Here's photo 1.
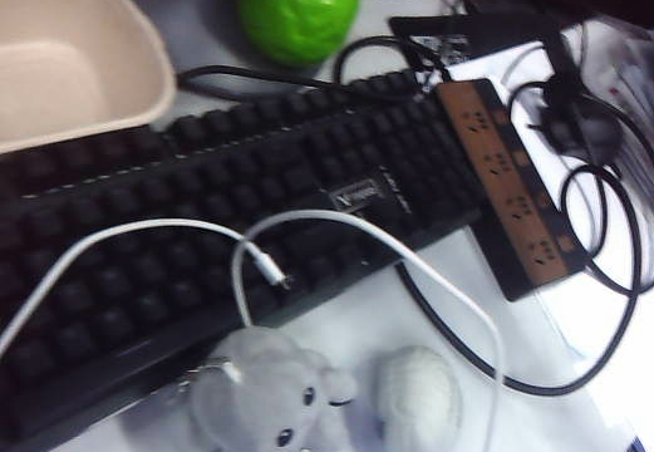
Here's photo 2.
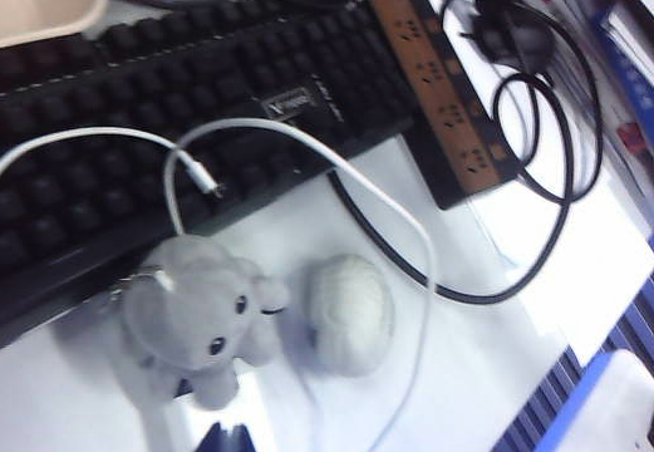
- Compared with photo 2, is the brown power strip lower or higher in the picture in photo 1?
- Lower
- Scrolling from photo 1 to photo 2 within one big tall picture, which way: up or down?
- Down
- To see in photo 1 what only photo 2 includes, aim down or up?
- Down
